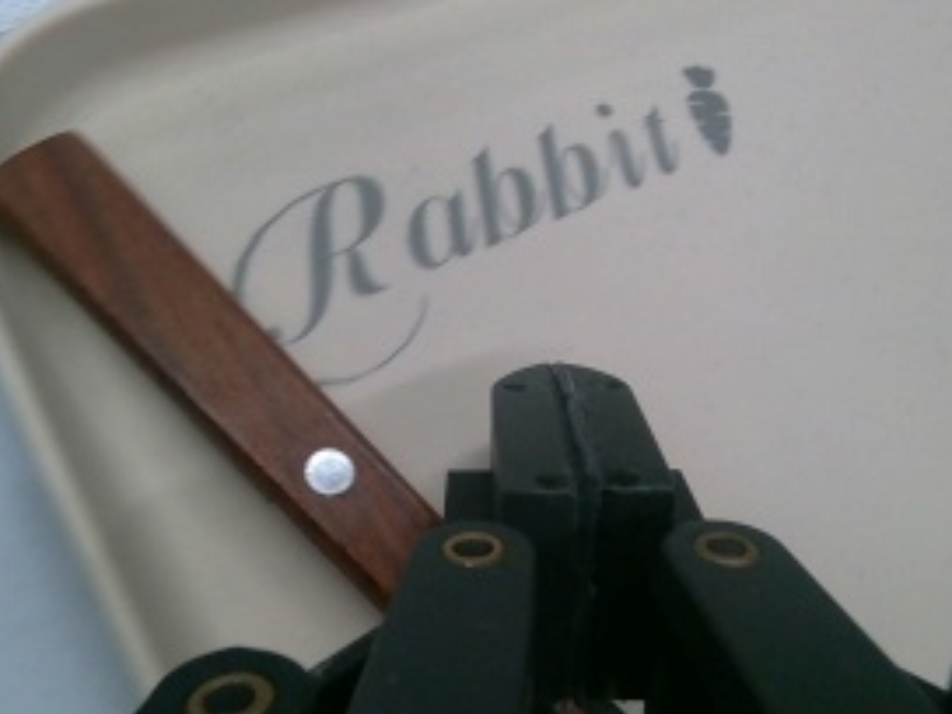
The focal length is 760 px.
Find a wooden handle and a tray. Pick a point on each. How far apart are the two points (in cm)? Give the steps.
Wooden handle: pixel (57, 194), depth ≈ 10.3 cm
Tray: pixel (845, 218), depth ≈ 14.1 cm
Difference in the image plane ≈ 12.6 cm
Depth difference = 14.1 - 10.3 = 3.8 cm
Distance = √(difference in the image plane² + depth difference²) = √(12.6² + 3.8²) = 13.2 cm
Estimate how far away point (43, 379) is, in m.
0.102
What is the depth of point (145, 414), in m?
0.106
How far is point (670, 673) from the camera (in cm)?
7.4
